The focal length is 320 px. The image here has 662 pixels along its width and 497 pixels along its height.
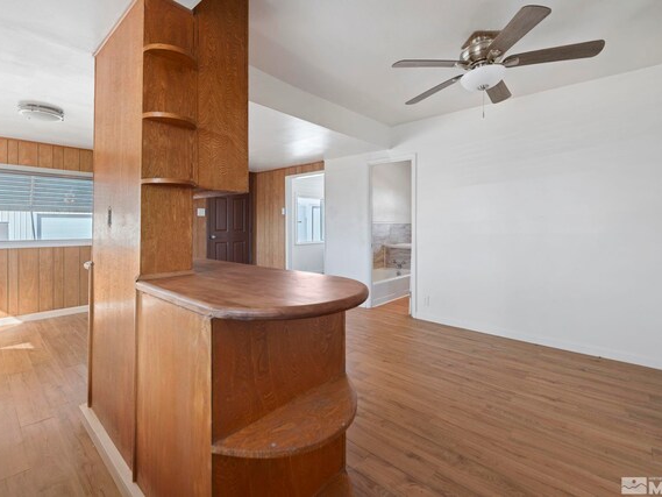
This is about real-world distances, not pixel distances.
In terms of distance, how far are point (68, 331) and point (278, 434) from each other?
3.90m

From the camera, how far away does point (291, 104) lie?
2.97 meters

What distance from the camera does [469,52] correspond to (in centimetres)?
223

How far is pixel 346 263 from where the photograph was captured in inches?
193

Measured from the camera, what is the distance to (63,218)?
4273mm

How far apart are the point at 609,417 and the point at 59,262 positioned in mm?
5899

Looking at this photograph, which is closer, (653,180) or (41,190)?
(653,180)

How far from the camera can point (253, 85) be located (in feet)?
8.57

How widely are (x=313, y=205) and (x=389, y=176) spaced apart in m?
2.31

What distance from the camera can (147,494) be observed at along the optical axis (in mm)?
1376

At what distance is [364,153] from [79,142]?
3.82m

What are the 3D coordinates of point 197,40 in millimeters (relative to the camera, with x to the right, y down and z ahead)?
(-672, -1044, 1584)

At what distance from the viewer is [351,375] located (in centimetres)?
261

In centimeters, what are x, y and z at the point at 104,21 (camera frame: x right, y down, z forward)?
(-127, -127, 175)

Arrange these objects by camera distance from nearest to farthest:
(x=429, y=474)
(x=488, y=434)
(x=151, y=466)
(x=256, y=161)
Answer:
(x=151, y=466) → (x=429, y=474) → (x=488, y=434) → (x=256, y=161)

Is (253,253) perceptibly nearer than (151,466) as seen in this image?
No

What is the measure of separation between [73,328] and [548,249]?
5.34 meters

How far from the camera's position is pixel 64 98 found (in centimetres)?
282

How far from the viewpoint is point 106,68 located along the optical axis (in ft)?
6.11

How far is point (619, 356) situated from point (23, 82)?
5.56m

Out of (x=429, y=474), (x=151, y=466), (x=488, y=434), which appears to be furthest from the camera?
(x=488, y=434)

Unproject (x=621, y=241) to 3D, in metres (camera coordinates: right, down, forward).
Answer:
(2.58, -0.06, 2.95)

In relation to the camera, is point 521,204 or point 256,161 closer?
point 521,204
